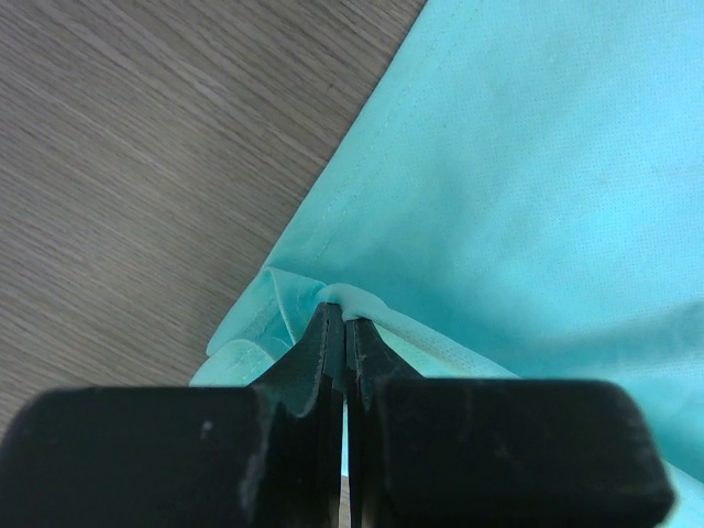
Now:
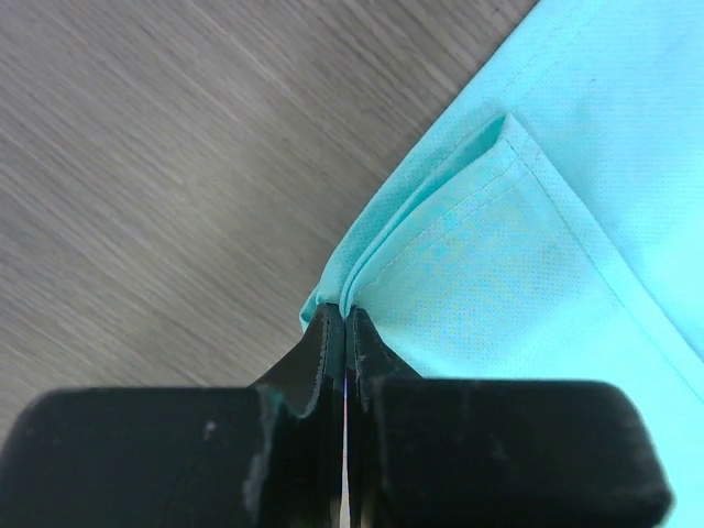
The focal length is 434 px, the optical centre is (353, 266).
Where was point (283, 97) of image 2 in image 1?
[161, 175]
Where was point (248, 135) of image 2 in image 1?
[135, 211]
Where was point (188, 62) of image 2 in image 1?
[71, 154]
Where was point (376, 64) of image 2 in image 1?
[237, 139]
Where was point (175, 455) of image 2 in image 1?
on the gripper
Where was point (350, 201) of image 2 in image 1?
[235, 257]
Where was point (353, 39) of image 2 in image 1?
[214, 120]
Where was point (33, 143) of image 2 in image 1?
out of view
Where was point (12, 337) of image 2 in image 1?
out of view
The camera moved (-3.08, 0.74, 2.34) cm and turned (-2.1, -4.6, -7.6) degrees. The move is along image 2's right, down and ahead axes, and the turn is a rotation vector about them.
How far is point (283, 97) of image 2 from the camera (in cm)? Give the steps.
In image 1: (161, 175)
Lens distortion: small
With the camera's turn undone = (161, 175) rotated by (2.1, 4.6, 7.6) degrees = (214, 139)
Shift in x = 214 − 283 = -69 px
Pixels from centre = 214 − 353 = -139 px
Depth = (focal length × move right − pixels from centre × move ahead) / shift = (434 × (-3.08) − (-139) × 2.34) / (-69) = (-1336.72 − (-325.26)) / (-69) = -1011.46 / (-69) = 14.7 cm
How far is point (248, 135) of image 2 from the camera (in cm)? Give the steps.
In image 1: (135, 211)
Lens distortion: small
With the camera's turn undone = (135, 211) rotated by (2.1, 4.6, 7.6) degrees = (186, 172)
Shift in x = 186 − 248 = -62 px
Pixels from centre = 186 − 353 = -167 px
Depth = (focal length × move right − pixels from centre × move ahead) / shift = (434 × (-3.08) − (-167) × 2.34) / (-62) = (-1336.72 − (-390.78)) / (-62) = -945.94 / (-62) = 15.3 cm
